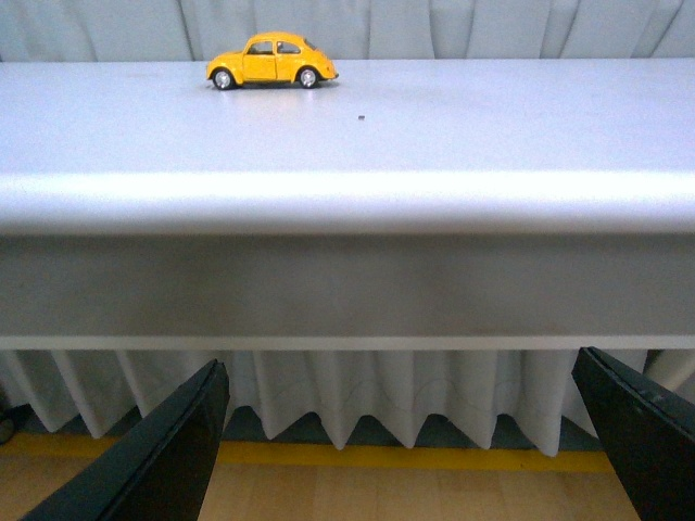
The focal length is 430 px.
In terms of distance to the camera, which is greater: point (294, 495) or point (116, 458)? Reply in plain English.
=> Point (294, 495) is further away.
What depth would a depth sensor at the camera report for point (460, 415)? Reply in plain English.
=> It's roughly 872 mm from the lens.
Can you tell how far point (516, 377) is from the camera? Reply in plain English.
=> 857 mm or so.
